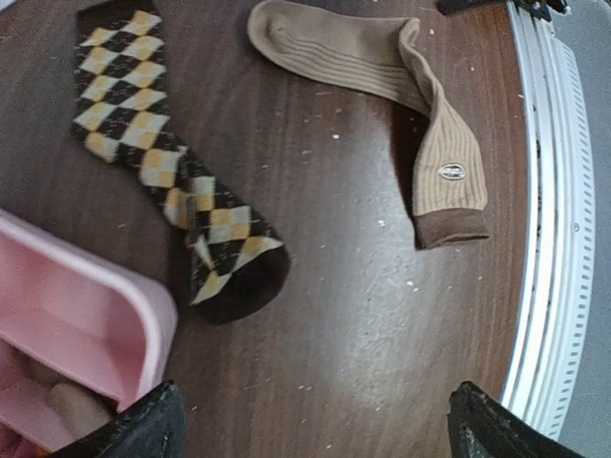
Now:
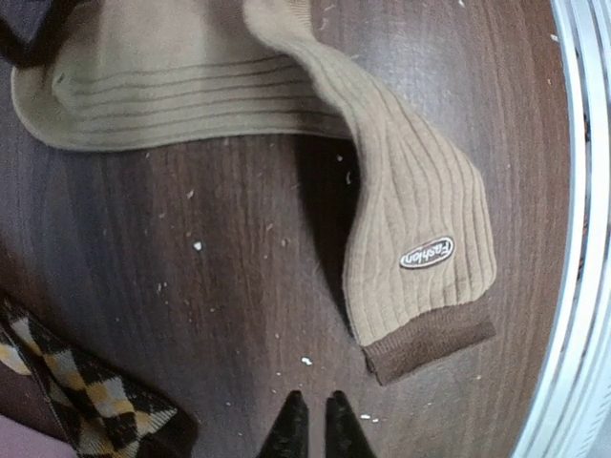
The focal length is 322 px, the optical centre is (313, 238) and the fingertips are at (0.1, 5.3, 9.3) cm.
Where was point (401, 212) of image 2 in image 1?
[444, 140]
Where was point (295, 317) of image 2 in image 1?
[380, 194]
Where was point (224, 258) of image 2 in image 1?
[348, 148]
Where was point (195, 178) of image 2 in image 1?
[342, 104]
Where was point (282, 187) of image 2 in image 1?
[383, 124]
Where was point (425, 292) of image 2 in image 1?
[450, 196]
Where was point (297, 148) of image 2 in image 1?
[393, 108]
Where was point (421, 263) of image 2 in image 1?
[449, 176]
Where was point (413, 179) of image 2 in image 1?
[450, 127]
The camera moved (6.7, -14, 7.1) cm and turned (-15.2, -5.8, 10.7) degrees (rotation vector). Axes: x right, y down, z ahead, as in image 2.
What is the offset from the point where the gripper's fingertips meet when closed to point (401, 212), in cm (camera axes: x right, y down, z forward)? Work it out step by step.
In image 1: (444, 140)
Lens distortion: too large to triangulate
Depth by eye ≈ 11.6 cm
Right of the camera = (x − centre x) × depth ÷ focal length = (401 − 313) × 11.6 ÷ 322 = 3.2 cm
Down from the camera = (y − centre y) × depth ÷ focal length = (212 − 238) × 11.6 ÷ 322 = -0.9 cm
Offset = (right, down, depth) − fingertips = (3.2, -0.9, 11.6) − (0.1, 5.3, 9.3) = (3.1, -6.2, 2.3) cm
Would closing now pinch that exact spot? no
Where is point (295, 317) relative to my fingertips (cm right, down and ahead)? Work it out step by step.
In image 1: (380, 194)
Lens distortion: small
Corrected for the turn = (380, 194) rotated by (15.2, 5.8, -10.7) degrees = (403, 83)
Parallax in y = 83 − 317 = -234 px
Pixels from centre = 83 − 238 = -155 px
Depth = (focal length × move down − pixels from centre × move ahead) ÷ parallax = (322 × (-14) − (-155) × 7.1) ÷ (-234) = (-4508 − (-1100.5)) ÷ (-234) = -3407.5 ÷ (-234) = 14.6 cm
Right of the camera = (x − centre x) × depth ÷ focal length = (295 − 313) × 14.6 ÷ 322 = -0.8 cm
Down from the camera = (y − centre y) × depth ÷ focal length = (317 − 238) × 14.6 ÷ 322 = 3.6 cm
Offset = (right, down, depth) − fingertips = (-0.8, 3.6, 14.6) − (0.1, 5.3, 9.3) = (-0.9, -1.7, 5.3) cm
Would closing now pinch that exact spot? no
